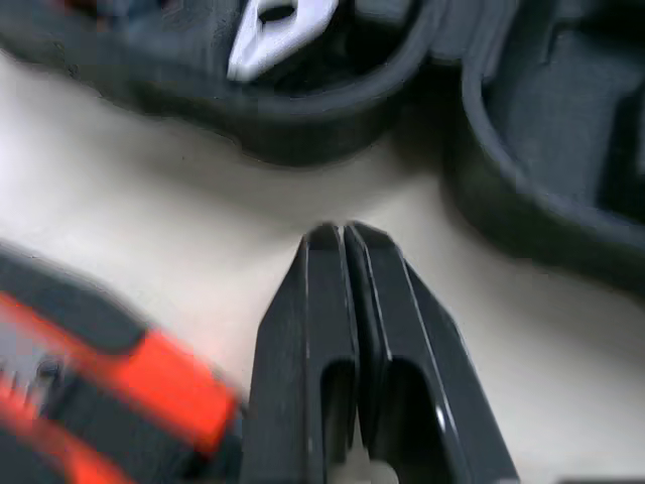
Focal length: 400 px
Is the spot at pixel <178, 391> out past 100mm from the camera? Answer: Nope.
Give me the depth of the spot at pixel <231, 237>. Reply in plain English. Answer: The spot at pixel <231, 237> sits 103mm from the camera.
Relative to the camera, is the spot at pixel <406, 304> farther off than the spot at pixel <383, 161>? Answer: Nope.
